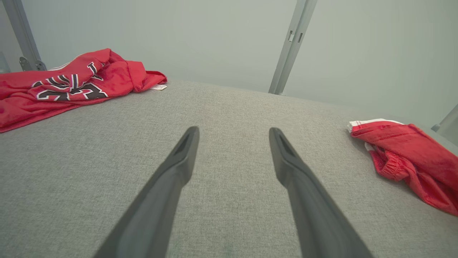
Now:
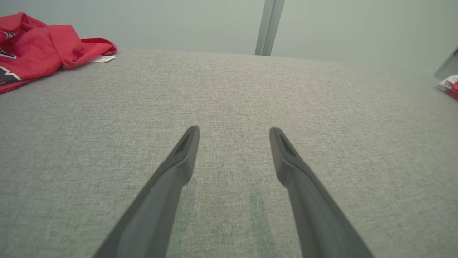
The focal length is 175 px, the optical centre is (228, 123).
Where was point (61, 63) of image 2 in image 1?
[133, 88]
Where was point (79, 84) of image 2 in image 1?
[145, 105]
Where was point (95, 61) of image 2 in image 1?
[153, 88]
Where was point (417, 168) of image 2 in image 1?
[372, 193]
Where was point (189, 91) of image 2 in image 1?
[217, 119]
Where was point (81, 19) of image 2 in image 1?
[133, 46]
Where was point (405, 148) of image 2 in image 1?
[367, 179]
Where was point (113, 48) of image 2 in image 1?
[165, 80]
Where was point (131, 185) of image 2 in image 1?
hidden
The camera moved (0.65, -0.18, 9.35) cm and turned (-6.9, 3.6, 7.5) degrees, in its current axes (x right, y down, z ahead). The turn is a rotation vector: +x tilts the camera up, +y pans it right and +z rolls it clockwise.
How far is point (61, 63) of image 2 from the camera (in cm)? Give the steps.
Match in image 1: (133, 88)
Lens distortion: too large to triangulate
Depth ~ 22.1 cm
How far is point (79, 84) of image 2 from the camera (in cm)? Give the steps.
Match in image 1: (145, 105)
Lens distortion: too large to triangulate
Depth ~ 20.6 cm
